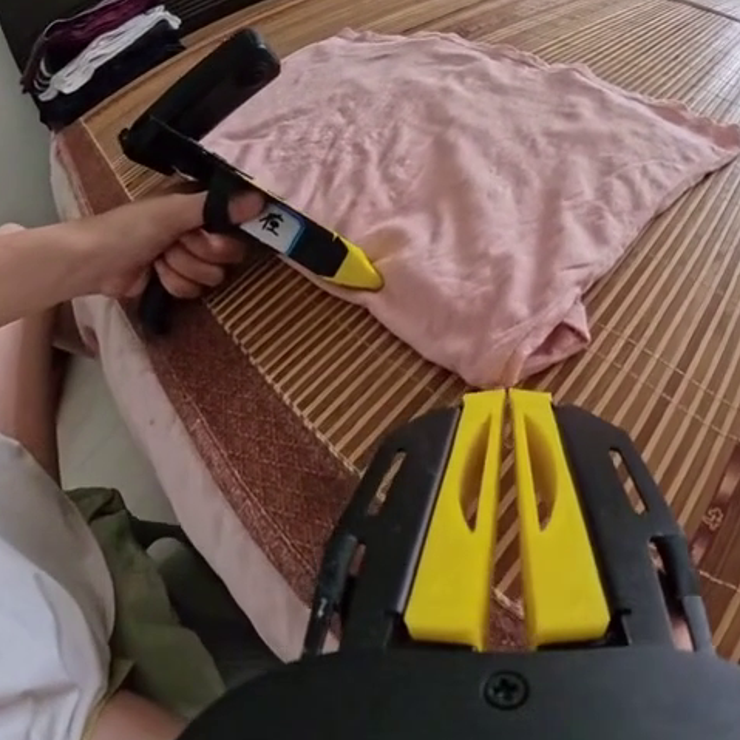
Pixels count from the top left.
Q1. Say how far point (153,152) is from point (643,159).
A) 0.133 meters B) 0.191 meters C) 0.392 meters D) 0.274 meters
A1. C

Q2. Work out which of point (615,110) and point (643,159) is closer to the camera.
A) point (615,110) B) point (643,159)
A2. B

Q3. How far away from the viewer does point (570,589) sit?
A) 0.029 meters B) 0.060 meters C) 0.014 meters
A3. B

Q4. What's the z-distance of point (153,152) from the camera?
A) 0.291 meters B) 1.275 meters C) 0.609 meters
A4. A

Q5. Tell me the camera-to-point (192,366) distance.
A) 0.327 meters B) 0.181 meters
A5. A

